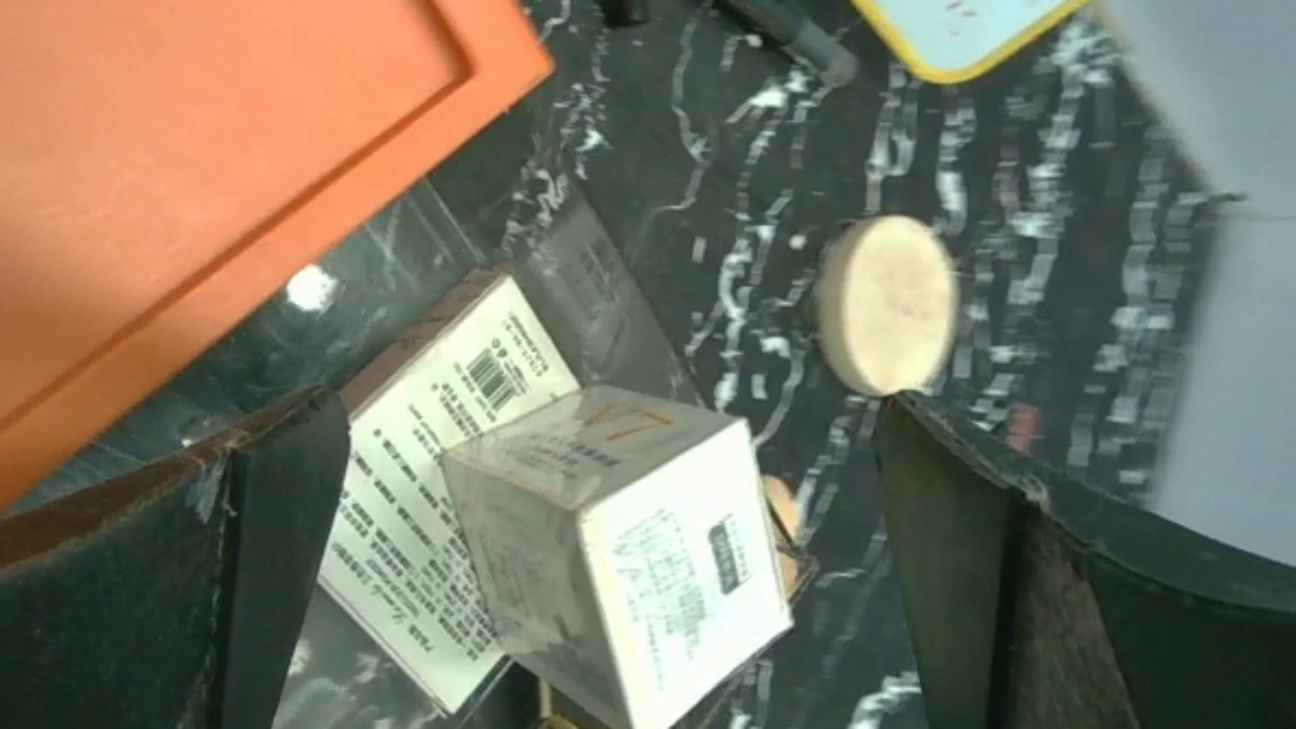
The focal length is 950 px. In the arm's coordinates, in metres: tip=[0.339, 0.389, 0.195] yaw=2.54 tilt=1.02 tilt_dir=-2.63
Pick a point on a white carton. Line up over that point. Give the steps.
White carton: at (605, 493)
Going straight down, the gripper lands at: (412, 376)
Gap right in the picture ≈ 0.021 m
Gap up in the picture ≈ -0.021 m
Picture right, in the arm's axes = (cos(yaw), sin(yaw)) = (cos(2.54), sin(2.54)) = (-0.824, 0.566)
Picture up, in the arm's axes = (-sin(yaw), cos(yaw)) = (-0.566, -0.824)
Move = gap right * picture right + gap up * picture up = 0.021 * (-0.824, 0.566) + (-0.021) * (-0.566, -0.824) = (-0.005, 0.029) m
Goal = tip + move = (0.339, 0.389) + (-0.005, 0.029) = (0.334, 0.418) m
Length of the move = sqrt((-0.005)^2 + 0.029^2) = 0.029 m
Lined up to begin with (within 0.02 m)? 0.029 >= 0.02, so no
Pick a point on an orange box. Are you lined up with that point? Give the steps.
Orange box: at (130, 29)
Going straight down, the gripper lands at: (412, 376)
Gap right in the picture ≈ -0.062 m
Gap up in the picture ≈ 0.055 m
Picture right, in the arm's axes = (cos(yaw), sin(yaw)) = (cos(2.54), sin(2.54)) = (-0.824, 0.566)
Picture up, in the arm's axes = (-sin(yaw), cos(yaw)) = (-0.566, -0.824)
Move = gap right * picture right + gap up * picture up = -0.062 * (-0.824, 0.566) + 0.055 * (-0.566, -0.824) = (0.020, -0.080) m
Goal = tip + move = (0.339, 0.389) + (0.020, -0.080) = (0.359, 0.309) m
Length of the move = sqrt(0.020^2 + (-0.080)^2) = 0.082 m
Lined up (within 0.02 m)? 0.082 >= 0.02, so no
